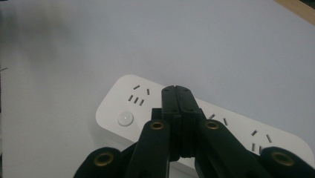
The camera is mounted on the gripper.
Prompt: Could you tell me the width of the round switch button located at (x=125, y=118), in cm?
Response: 1.5 cm

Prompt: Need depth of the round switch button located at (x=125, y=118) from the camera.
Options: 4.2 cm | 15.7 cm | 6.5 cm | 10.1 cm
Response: 15.7 cm

